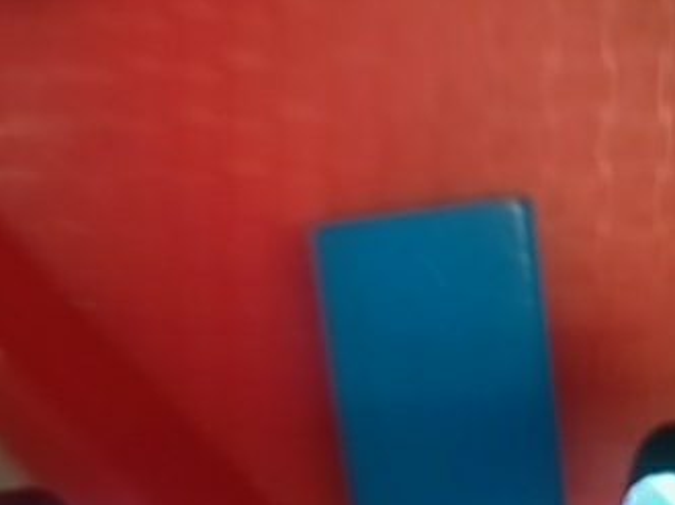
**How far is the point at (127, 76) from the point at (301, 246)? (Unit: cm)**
3.6 centimeters

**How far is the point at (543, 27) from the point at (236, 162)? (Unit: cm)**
4.8 centimeters

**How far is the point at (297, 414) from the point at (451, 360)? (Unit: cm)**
2.7 centimeters

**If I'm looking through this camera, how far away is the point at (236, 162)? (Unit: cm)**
10.1 centimeters

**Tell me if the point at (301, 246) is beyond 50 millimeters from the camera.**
yes

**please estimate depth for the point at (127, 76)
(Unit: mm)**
101 millimeters

